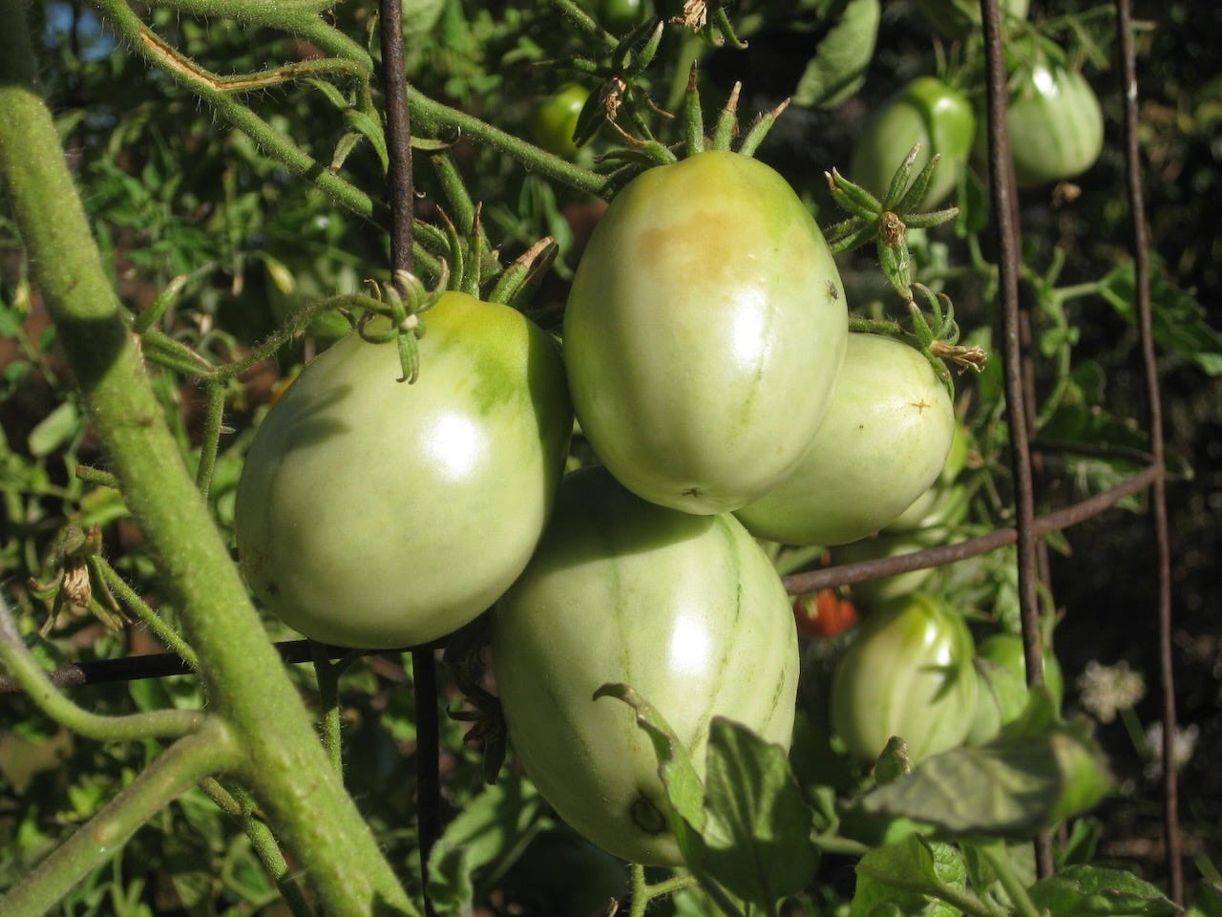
**79 millimeters of clearance, enough for the green tomato seen at x=640, y=640? (Y/N)**
Y

**220 millimeters of clearance, enough for the tomato cluster seen at x=651, y=515? (Y/N)**
Y

**The tomato cluster seen at x=651, y=515 is how far from the camera?**
355 millimeters

